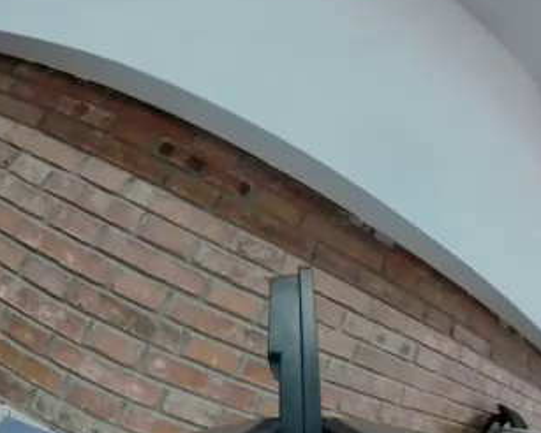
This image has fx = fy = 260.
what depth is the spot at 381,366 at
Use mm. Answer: Roughly 533 mm.
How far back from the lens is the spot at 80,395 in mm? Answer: Roughly 377 mm.
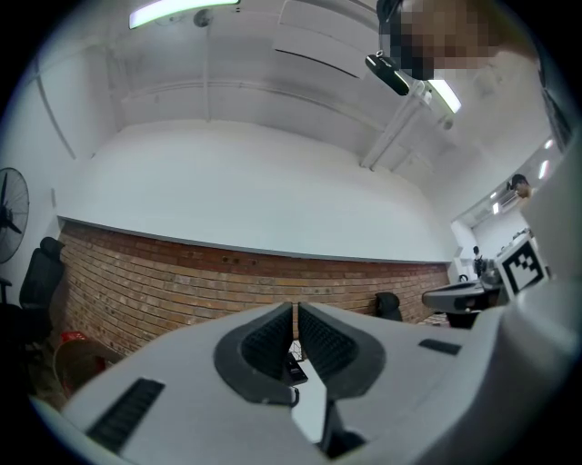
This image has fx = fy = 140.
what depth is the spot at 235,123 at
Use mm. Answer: Roughly 1488 mm.
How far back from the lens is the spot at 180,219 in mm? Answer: Roughly 756 mm.
